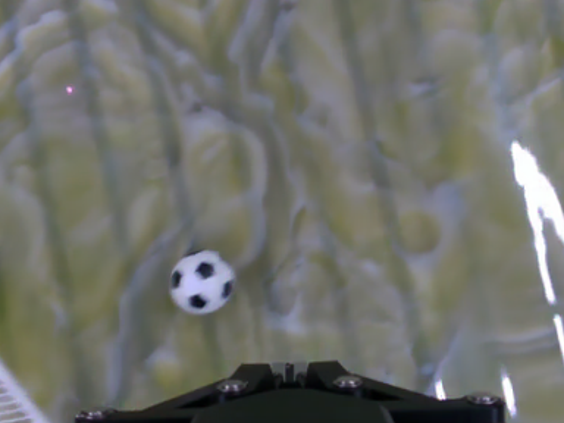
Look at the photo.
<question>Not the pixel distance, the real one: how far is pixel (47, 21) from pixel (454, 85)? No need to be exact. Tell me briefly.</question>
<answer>Somewhere around 10 inches.</answer>
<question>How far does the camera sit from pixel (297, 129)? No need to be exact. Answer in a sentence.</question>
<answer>That's 16 inches.</answer>
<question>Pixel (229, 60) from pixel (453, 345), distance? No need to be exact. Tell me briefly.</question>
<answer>About 9 inches apart.</answer>
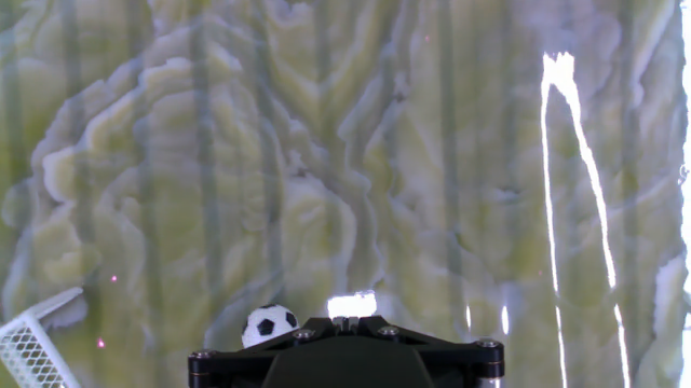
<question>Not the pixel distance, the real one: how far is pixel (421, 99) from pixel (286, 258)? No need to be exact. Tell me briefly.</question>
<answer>Somewhere around 5 inches.</answer>
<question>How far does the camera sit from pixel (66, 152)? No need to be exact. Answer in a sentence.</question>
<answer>That's 12 inches.</answer>
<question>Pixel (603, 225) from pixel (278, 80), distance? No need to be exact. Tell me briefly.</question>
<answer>About 9 inches apart.</answer>
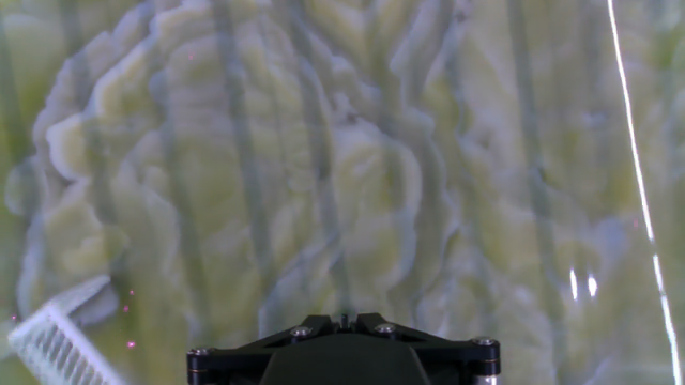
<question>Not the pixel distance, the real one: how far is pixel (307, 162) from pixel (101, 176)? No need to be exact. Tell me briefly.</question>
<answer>Somewhere around 4 inches.</answer>
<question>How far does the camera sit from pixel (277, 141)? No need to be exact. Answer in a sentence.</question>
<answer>That's 11 inches.</answer>
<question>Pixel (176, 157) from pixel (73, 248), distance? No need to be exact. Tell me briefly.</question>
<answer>About 3 inches apart.</answer>
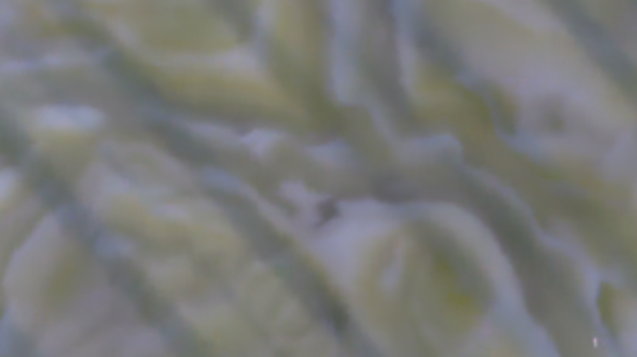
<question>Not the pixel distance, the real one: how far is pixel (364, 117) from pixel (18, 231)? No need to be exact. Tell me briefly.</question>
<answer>Somewhere around 4 inches.</answer>
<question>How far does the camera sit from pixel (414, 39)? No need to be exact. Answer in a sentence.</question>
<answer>That's 12 inches.</answer>
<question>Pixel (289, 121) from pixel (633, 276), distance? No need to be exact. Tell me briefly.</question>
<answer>About 5 inches apart.</answer>
